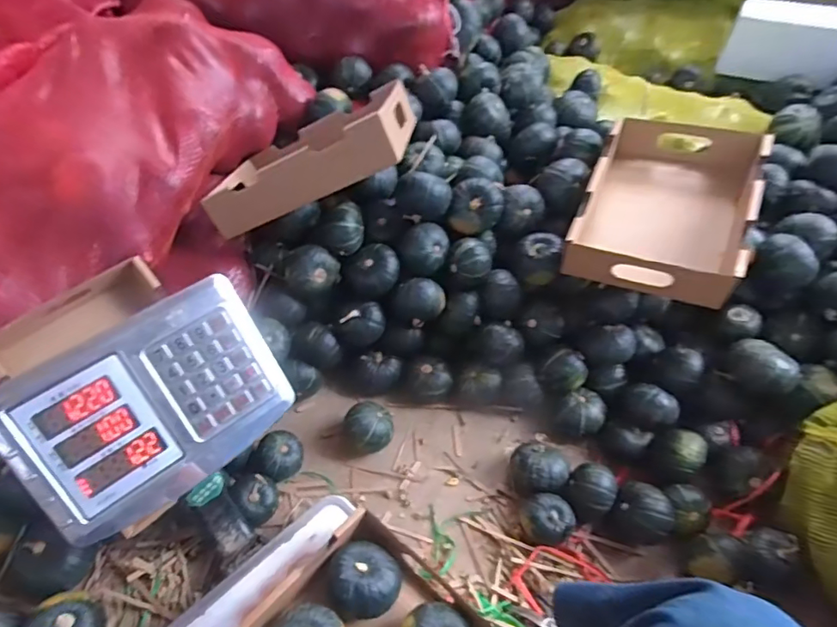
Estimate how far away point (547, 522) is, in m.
0.711
